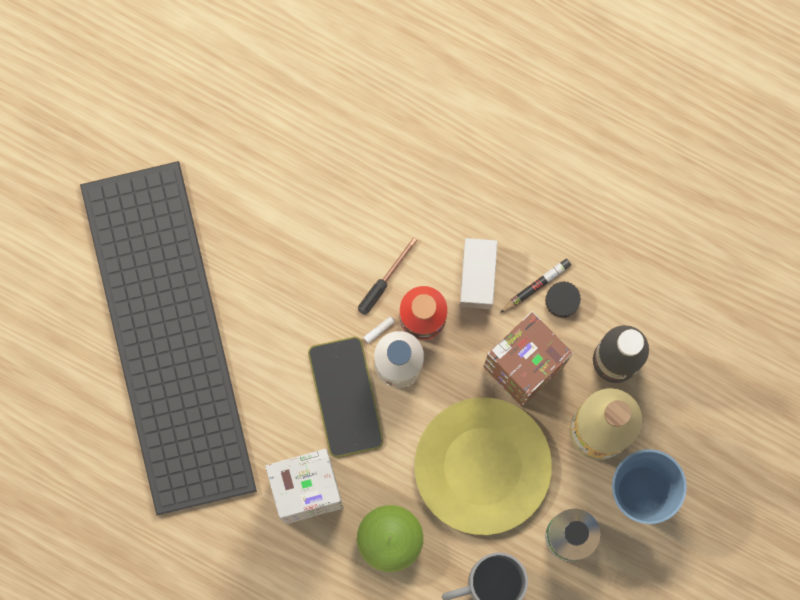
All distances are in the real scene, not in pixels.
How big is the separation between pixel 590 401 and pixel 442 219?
0.362m

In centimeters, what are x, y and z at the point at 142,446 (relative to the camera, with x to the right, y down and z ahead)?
(-32.5, 18.5, 360.7)

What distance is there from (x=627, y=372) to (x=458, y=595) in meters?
0.343

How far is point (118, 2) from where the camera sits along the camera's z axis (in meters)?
3.685

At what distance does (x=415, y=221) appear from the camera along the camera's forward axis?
365.3 centimetres

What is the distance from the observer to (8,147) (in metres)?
3.663

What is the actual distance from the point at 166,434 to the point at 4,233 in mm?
334

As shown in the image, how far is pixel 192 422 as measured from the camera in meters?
3.610

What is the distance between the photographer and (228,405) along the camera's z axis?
3.610 m

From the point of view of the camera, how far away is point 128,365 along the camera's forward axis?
361.8 cm

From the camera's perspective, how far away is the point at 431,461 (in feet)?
11.837

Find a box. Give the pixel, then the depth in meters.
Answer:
[304,486], 3.405 meters

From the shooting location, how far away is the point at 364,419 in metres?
3.617

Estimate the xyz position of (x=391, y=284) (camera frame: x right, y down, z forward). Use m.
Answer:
(-0.011, -0.020, 3.644)

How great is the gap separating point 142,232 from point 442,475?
491 millimetres
